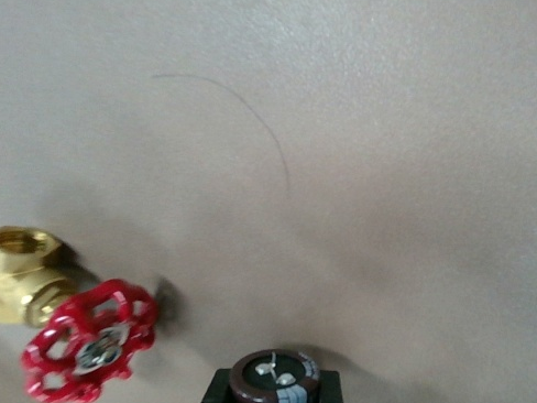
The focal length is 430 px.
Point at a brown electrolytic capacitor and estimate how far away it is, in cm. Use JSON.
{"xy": [273, 381], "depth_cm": 14.1}
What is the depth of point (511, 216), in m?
0.136
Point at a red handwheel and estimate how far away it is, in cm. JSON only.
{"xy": [105, 336], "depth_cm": 15.3}
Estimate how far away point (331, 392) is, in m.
0.141
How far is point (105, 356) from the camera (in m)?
0.154
